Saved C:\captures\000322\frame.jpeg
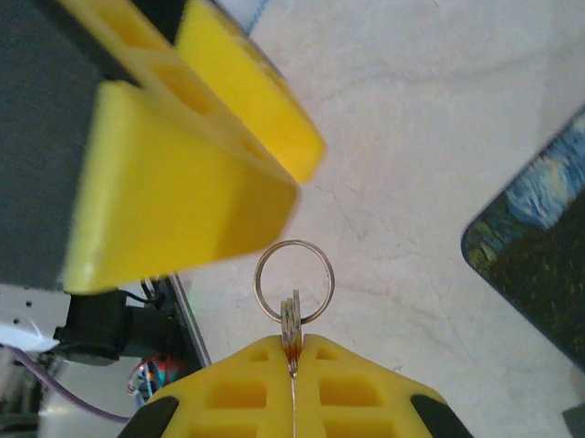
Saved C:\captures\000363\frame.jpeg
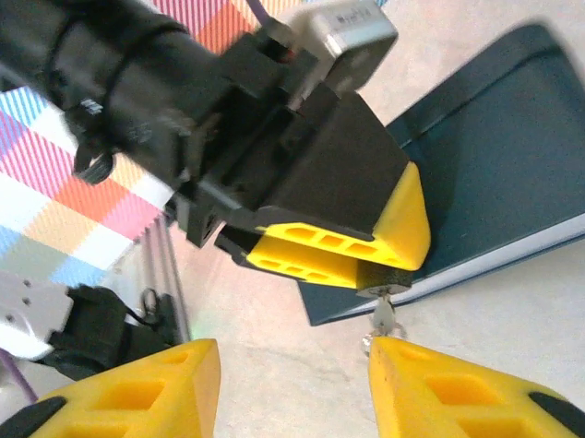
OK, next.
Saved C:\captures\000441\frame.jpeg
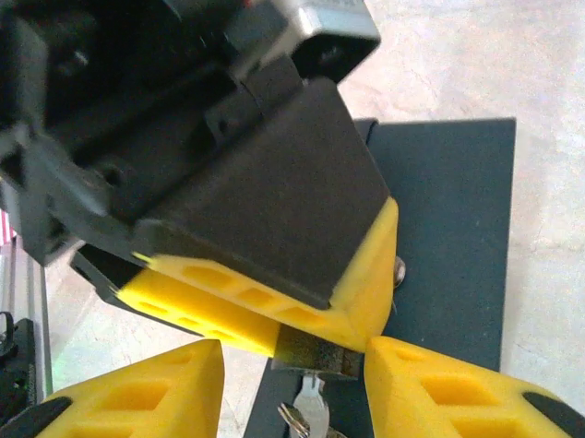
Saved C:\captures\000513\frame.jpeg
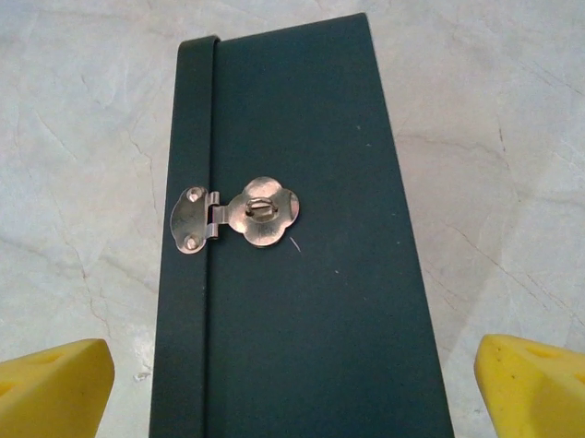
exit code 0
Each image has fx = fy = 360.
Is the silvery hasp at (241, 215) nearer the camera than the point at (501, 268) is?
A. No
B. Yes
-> B.
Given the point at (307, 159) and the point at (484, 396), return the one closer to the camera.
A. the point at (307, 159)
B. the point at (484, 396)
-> B.
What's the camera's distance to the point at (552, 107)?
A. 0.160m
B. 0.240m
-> B.
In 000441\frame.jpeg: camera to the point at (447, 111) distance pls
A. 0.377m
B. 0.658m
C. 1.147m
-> A.
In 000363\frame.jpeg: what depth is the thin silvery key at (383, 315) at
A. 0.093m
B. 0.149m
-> B.
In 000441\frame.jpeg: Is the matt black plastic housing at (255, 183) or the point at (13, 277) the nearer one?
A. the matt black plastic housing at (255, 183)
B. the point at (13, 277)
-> A.
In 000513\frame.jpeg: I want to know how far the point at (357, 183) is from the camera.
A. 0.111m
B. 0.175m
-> A.
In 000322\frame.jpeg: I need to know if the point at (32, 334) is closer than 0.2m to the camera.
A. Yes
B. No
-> B.
